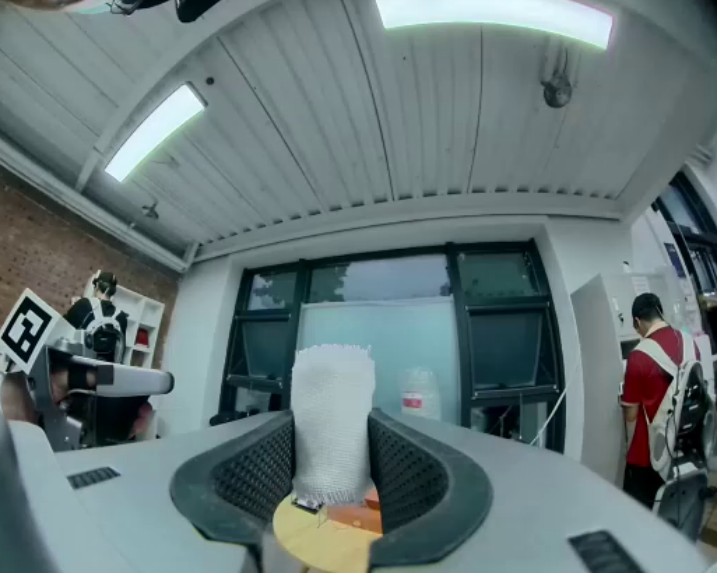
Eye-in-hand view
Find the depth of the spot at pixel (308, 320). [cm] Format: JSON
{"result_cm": 222.8}

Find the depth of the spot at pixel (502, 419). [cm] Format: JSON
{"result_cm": 170.5}

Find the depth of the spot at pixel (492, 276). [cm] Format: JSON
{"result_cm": 198.7}

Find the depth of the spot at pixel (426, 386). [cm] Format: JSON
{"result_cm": 122.7}

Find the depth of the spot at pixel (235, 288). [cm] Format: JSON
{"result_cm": 249.9}

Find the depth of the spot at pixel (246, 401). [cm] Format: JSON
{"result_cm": 202.6}

